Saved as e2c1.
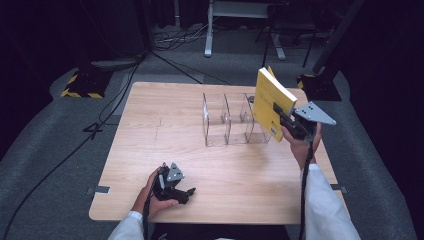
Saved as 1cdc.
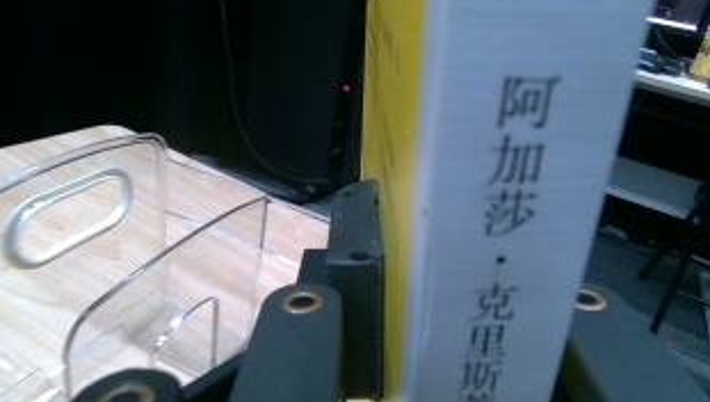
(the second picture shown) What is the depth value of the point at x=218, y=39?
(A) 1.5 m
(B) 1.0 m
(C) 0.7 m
A
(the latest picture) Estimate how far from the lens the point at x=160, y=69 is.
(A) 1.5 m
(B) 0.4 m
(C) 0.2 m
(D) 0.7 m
A
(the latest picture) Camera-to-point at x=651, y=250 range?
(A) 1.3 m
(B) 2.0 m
B
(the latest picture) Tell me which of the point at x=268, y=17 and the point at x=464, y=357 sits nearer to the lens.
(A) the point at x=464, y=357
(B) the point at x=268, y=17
A
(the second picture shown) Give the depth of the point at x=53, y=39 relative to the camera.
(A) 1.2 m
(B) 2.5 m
A
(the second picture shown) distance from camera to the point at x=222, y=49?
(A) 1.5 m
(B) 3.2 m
A
